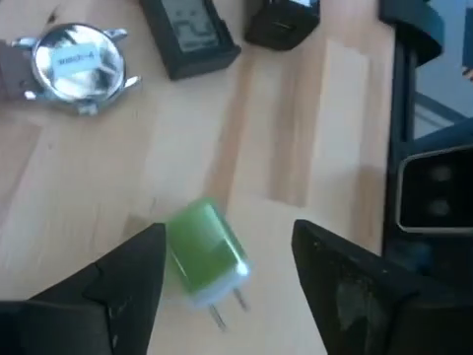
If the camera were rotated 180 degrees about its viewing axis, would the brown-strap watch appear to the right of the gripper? Yes.
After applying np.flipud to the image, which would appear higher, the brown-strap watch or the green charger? The green charger.
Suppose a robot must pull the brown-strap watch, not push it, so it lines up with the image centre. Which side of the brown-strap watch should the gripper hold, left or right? Right.
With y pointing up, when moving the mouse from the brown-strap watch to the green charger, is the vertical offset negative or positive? Negative.
